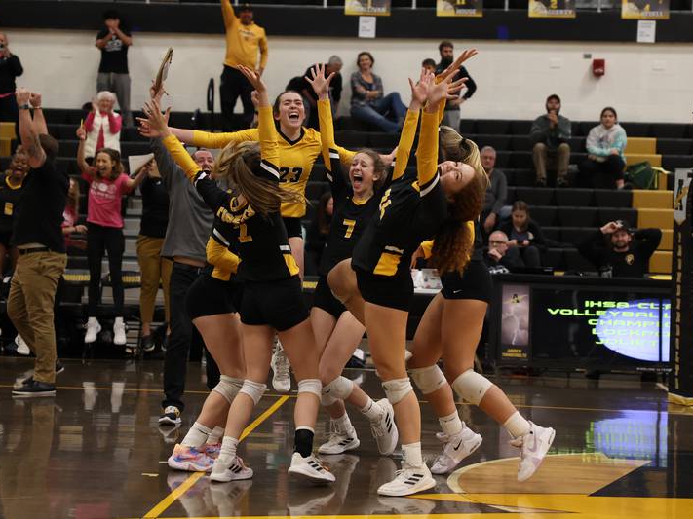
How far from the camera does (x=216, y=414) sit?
632 centimetres

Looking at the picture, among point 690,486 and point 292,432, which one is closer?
point 690,486

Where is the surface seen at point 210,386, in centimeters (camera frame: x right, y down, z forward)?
(-110, 102, 857)

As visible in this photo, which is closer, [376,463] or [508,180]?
[376,463]

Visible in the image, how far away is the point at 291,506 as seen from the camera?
5.48m

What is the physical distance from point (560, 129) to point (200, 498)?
11668 millimetres

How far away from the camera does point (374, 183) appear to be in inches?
269

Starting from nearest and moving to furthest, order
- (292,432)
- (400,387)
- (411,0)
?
(400,387)
(292,432)
(411,0)

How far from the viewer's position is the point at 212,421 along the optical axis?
20.7ft

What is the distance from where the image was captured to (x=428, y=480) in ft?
19.3

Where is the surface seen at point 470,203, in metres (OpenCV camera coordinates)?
(0.70, -0.32, 5.96)

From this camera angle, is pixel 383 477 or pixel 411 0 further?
pixel 411 0

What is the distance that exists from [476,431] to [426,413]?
2.98 feet

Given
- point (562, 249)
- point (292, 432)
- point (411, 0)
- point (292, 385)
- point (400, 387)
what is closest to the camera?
point (400, 387)

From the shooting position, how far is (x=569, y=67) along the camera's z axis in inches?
716

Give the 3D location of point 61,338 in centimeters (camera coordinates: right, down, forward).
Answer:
(-320, 89, 1200)

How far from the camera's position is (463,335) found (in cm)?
626

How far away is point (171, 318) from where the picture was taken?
7796mm

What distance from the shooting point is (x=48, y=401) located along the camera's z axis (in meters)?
8.72

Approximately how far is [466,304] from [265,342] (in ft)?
3.93

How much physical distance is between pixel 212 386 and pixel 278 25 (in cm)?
1096

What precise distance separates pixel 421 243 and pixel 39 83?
554 inches

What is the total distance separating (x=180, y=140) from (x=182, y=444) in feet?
7.01
